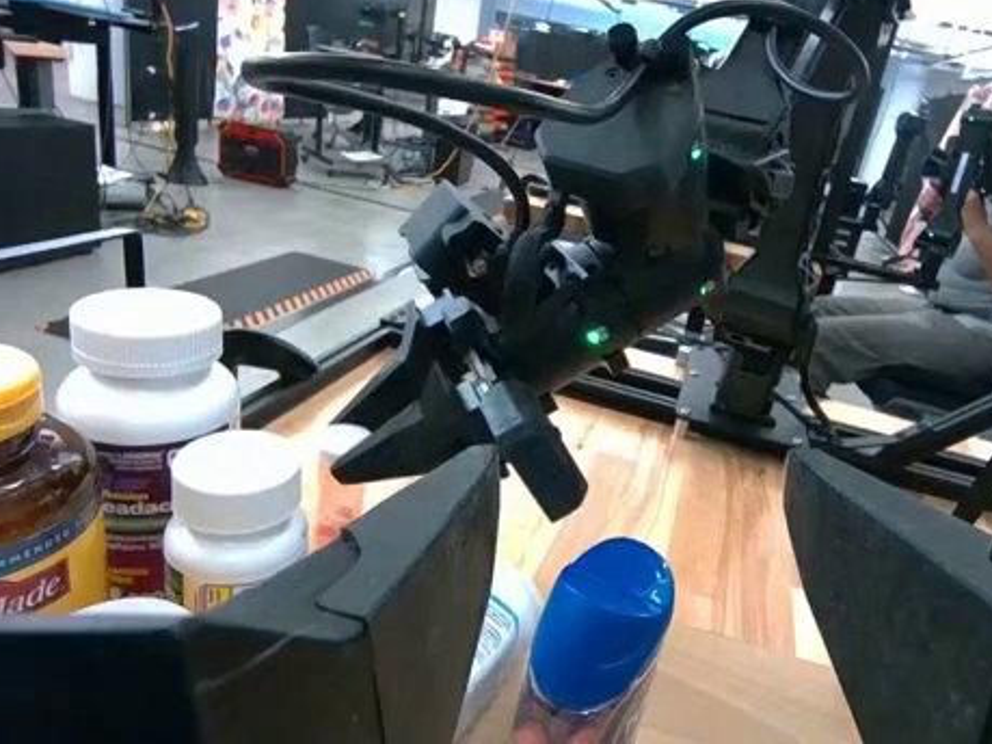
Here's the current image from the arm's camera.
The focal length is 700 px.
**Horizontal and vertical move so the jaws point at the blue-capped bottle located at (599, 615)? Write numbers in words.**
left one centimetre, down ten centimetres

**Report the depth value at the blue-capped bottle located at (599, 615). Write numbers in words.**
twenty-two centimetres

